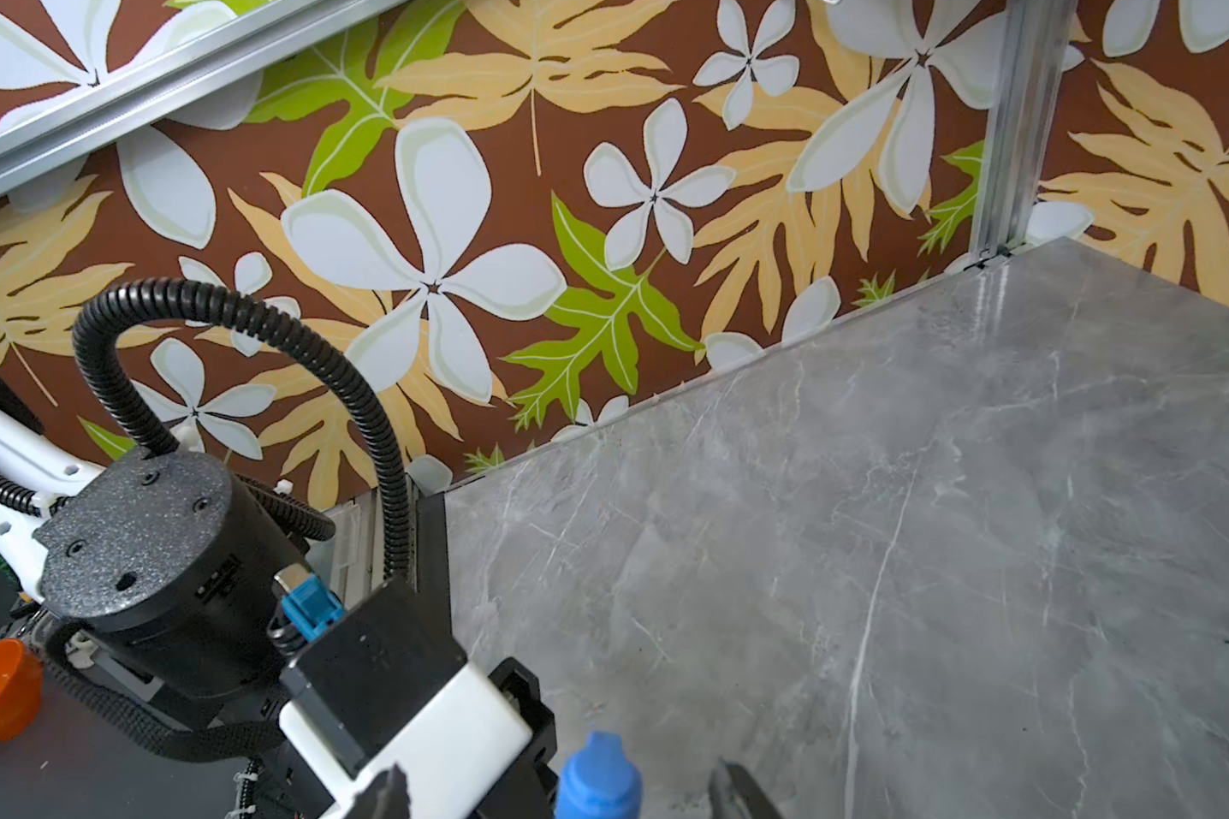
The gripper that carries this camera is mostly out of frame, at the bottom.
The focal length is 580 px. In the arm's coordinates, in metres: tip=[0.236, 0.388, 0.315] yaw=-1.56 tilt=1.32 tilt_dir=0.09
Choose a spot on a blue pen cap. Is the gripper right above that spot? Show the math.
Blue pen cap: at (596, 810)
Spot straight below the gripper: below the picture
Error right in the picture: about 0.011 m
Error up in the picture: about -0.007 m (measured parallel to the ground, though from here the point appears above the landing spot)
Picture right, in the arm's axes = (cos(yaw), sin(yaw)) = (cos(-1.56), sin(-1.56)) = (0.011, -1.000)
Picture up, in the arm's axes = (-sin(yaw), cos(yaw)) = (1.000, 0.011)
Move = error right * picture right + error up * picture up = 0.011 * (0.011, -1.000) + (-0.007) * (1.000, 0.011) = (-0.007, -0.011) m
Target = tip + move = (0.236, 0.388) + (-0.007, -0.011) = (0.229, 0.377) m
Distance to move = sqrt((-0.007)^2 + (-0.011)^2) = 0.013 m
Lined up (within 0.02 m)? 0.013 < 0.02, so yes
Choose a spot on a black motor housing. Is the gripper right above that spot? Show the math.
Black motor housing: at (169, 553)
Spot straight below the gripper: below the picture
Error right in the picture: about -0.111 m
Error up in the picture: about 0.073 m
Picture right, in the arm's axes = (cos(yaw), sin(yaw)) = (cos(-1.56), sin(-1.56)) = (0.011, -1.000)
Picture up, in the arm's axes = (-sin(yaw), cos(yaw)) = (1.000, 0.011)
Move = error right * picture right + error up * picture up = -0.111 * (0.011, -1.000) + 0.073 * (1.000, 0.011) = (0.072, 0.112) m
Target = tip + move = (0.236, 0.388) + (0.072, 0.112) = (0.308, 0.500) m
Distance to move = sqrt(0.072^2 + 0.112^2) = 0.133 m
Lined up (within 0.02 m)? 0.133 >= 0.02, so no
